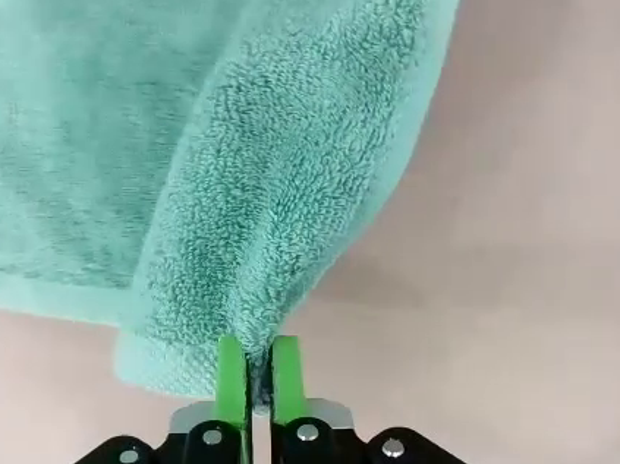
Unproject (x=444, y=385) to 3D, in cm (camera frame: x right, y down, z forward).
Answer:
(6.2, 7.0, 23.2)

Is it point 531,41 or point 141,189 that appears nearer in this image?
point 531,41

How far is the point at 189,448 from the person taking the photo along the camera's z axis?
0.098 meters

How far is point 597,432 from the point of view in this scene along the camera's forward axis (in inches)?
9.20

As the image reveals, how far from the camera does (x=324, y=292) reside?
0.222 meters

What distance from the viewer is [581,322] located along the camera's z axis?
0.216 meters

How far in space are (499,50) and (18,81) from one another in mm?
202

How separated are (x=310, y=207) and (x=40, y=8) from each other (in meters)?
0.153

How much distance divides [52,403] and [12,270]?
3.19 inches

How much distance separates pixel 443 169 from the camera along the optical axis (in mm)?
202

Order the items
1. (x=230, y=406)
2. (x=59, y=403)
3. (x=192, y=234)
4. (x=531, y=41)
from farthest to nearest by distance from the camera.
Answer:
(x=59, y=403)
(x=531, y=41)
(x=192, y=234)
(x=230, y=406)

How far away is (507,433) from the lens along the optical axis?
0.237 metres

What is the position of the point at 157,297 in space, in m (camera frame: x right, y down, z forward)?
(-0.046, 0.020, 0.155)

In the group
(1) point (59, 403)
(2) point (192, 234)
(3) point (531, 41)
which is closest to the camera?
(2) point (192, 234)

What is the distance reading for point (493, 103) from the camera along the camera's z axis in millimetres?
192

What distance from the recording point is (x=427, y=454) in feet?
0.322

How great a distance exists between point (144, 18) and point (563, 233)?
0.191 metres

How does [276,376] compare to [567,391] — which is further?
[567,391]

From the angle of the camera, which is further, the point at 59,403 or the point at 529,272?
the point at 59,403

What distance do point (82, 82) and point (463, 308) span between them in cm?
18.7

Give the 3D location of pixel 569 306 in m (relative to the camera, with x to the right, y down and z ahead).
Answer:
(0.115, 0.033, 0.214)

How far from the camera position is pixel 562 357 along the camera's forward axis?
222 mm

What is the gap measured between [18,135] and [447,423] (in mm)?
241
